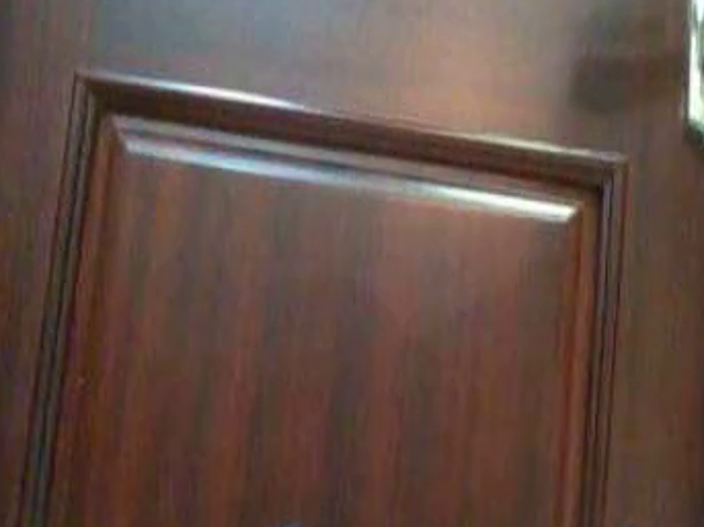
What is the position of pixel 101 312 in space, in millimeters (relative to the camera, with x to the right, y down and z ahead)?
(-190, 30, 541)

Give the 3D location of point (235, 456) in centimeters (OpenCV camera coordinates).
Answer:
(-8.8, 11.2, 52.2)

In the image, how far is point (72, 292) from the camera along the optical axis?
0.54 metres

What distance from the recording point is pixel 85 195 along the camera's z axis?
55.3 centimetres

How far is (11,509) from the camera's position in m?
0.52

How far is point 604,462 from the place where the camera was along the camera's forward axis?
0.50 m

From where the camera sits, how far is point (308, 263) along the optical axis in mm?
537

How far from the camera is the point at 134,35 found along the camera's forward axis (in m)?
0.57

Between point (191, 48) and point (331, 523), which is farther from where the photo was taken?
point (191, 48)

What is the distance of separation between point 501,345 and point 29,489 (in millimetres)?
369

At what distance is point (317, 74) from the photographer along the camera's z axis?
1.823ft

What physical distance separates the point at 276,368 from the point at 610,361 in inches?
10.42

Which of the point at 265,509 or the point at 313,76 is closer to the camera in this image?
the point at 265,509

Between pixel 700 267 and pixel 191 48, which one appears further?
pixel 191 48

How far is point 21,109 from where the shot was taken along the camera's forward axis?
56.3 centimetres

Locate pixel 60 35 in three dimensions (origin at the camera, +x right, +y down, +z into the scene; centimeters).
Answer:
(-22.8, -13.4, 57.0)

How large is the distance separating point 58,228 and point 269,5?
212 millimetres

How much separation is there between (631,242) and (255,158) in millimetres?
306

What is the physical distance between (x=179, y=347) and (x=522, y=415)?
27.0cm

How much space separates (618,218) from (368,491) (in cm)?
25.9

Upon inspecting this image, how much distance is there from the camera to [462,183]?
0.54 meters
